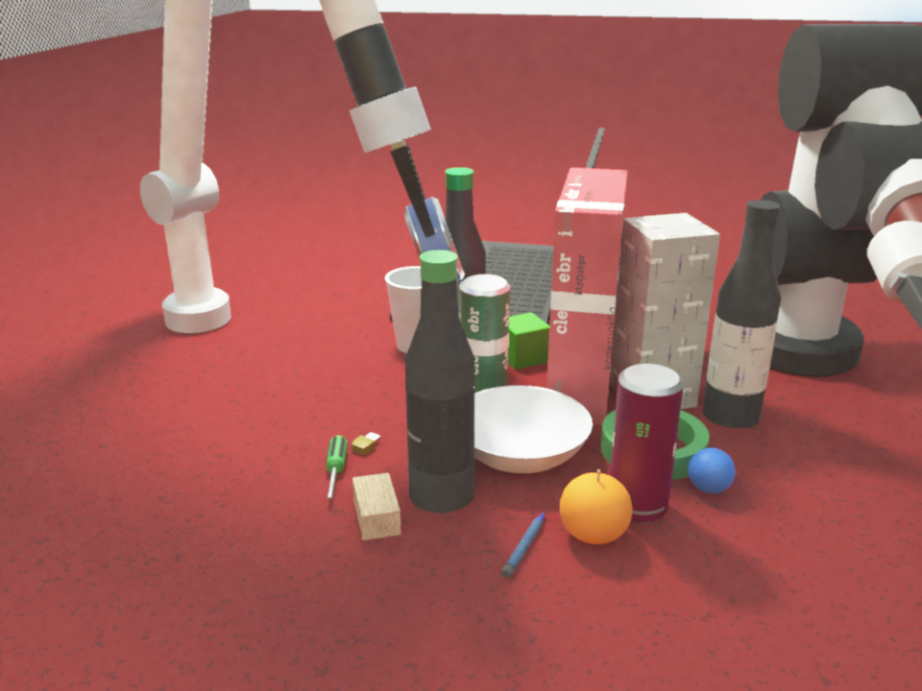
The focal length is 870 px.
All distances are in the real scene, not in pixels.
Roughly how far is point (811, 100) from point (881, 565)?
0.462 meters

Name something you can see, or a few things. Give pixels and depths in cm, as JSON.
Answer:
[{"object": "bottle", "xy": [744, 325], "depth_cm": 85.3}, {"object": "box", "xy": [586, 286], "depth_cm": 84.5}]

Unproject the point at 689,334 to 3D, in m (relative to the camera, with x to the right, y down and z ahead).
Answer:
(0.236, -0.011, 0.899)

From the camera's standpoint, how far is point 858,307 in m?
1.186

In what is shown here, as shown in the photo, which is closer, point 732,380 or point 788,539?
point 788,539

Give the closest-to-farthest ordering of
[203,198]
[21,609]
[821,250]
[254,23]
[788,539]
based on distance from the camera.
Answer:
[21,609] → [788,539] → [821,250] → [203,198] → [254,23]

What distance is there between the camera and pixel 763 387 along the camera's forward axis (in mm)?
890

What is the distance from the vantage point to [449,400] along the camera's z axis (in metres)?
0.725

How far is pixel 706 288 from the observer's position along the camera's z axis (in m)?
0.880

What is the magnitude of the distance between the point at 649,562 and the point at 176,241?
0.692 meters

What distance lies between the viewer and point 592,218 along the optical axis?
0.815 m

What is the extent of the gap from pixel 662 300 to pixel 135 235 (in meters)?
0.965

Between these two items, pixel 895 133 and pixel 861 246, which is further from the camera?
pixel 861 246

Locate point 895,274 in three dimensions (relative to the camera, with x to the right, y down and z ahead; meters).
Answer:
(0.374, -0.062, 0.748)

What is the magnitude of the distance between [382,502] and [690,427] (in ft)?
1.055

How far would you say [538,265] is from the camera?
4.257 ft

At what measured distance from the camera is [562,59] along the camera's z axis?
3.337 metres

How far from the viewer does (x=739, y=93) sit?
105.31 inches
